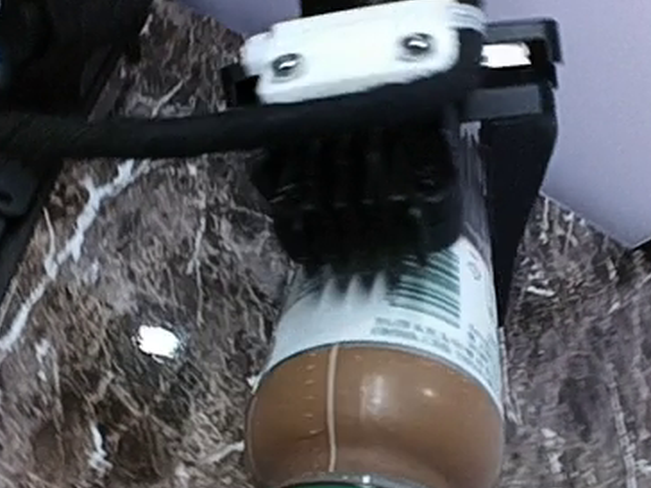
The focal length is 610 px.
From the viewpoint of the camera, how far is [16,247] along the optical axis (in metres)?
0.363

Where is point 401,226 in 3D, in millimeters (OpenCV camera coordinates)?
(13, -3, 103)

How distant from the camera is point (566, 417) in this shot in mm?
542

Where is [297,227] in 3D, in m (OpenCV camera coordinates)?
(-0.005, -0.003, 0.107)

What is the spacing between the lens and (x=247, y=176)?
1.606 feet

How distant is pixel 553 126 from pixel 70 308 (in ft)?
1.023

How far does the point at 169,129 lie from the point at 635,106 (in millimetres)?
634

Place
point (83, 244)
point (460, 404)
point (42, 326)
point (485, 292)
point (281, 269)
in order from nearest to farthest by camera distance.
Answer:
point (460, 404) → point (485, 292) → point (42, 326) → point (83, 244) → point (281, 269)

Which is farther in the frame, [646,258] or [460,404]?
[646,258]

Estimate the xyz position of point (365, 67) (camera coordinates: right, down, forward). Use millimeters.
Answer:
(7, -32, 107)

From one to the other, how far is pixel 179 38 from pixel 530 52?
1.354ft

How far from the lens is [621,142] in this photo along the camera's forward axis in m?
0.648

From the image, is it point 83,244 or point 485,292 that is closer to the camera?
point 485,292

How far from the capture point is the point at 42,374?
33.9 centimetres

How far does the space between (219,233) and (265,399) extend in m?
0.349

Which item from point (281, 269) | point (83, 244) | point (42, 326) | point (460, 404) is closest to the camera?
point (460, 404)

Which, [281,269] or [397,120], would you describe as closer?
[397,120]

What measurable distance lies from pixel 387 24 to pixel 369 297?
0.053 metres

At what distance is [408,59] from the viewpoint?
0.106 m

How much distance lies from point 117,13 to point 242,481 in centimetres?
29.6

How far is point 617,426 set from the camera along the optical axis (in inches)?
22.63

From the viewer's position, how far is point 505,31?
158mm

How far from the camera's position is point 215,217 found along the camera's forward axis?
448mm
